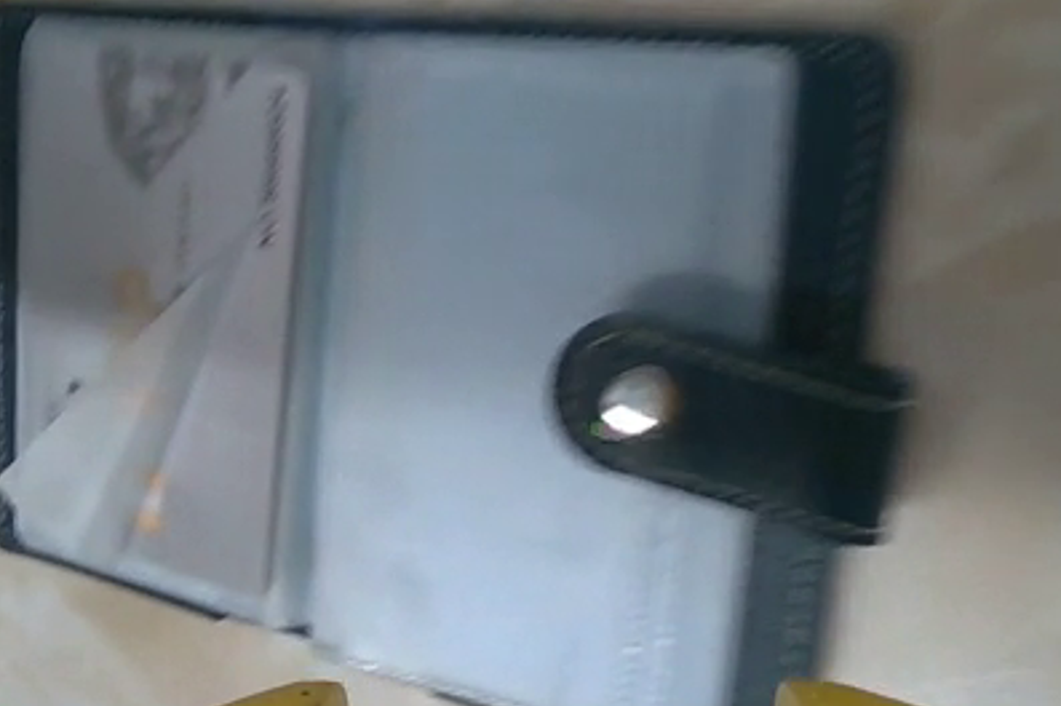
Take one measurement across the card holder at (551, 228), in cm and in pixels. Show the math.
True size ≈ 10.3 cm
Edges: (432, 686), (453, 17)
Size in the image = √((453 - 432)² + (686 - 17)²) = 669 px
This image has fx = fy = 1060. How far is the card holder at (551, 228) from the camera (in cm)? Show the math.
Depth = focal length · true size / size in the image = 1060 · 10.3 / 669 = 16.3 cm
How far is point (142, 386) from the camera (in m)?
0.176
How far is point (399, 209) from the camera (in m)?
0.165
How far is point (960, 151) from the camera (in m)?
0.131
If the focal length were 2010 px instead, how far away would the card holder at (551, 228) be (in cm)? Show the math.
Depth = focal length · true size / size in the image = 2010 · 10.3 / 669 = 30.9 cm
